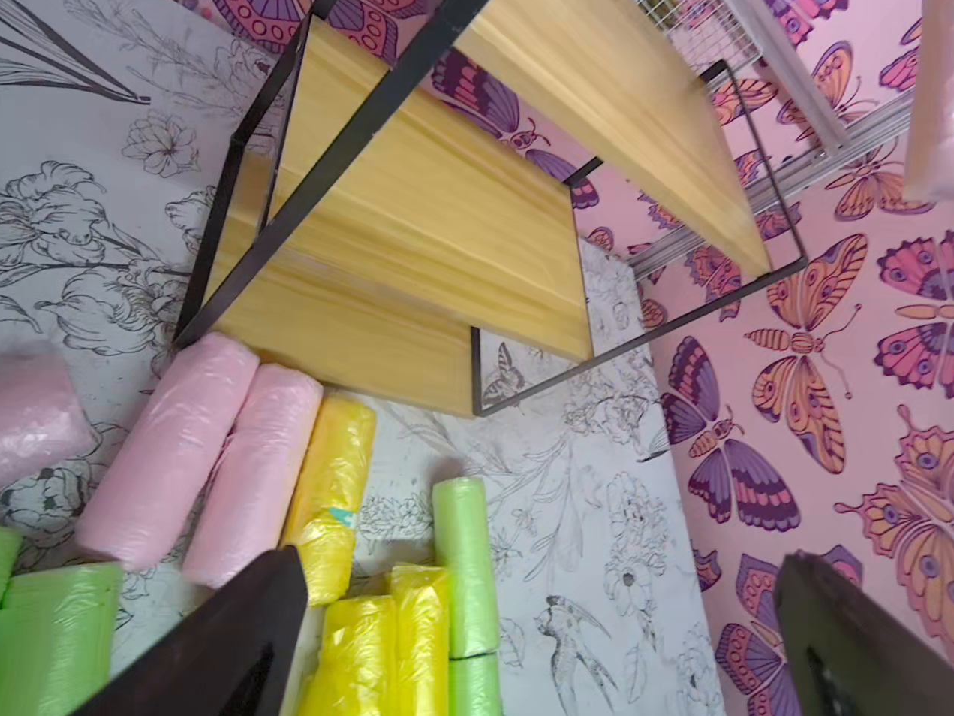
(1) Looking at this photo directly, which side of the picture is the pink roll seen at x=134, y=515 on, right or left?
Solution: Left
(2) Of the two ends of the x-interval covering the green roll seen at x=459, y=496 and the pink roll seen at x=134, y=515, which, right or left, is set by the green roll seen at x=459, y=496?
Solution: Right
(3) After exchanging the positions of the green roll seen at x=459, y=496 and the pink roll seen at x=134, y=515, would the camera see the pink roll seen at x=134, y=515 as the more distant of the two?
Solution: Yes
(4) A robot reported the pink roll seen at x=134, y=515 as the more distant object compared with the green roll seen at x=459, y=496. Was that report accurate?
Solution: No
